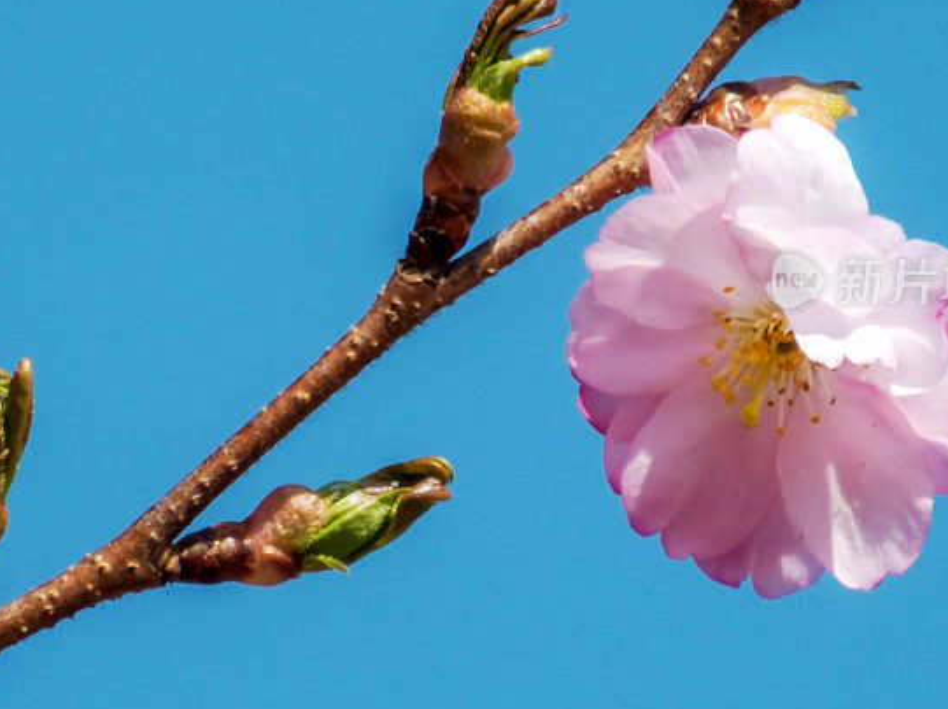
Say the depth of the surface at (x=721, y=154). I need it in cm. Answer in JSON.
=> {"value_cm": 17.6}
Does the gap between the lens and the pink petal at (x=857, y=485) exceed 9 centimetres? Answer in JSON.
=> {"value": true}
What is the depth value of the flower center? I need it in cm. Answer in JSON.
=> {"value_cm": 18.9}
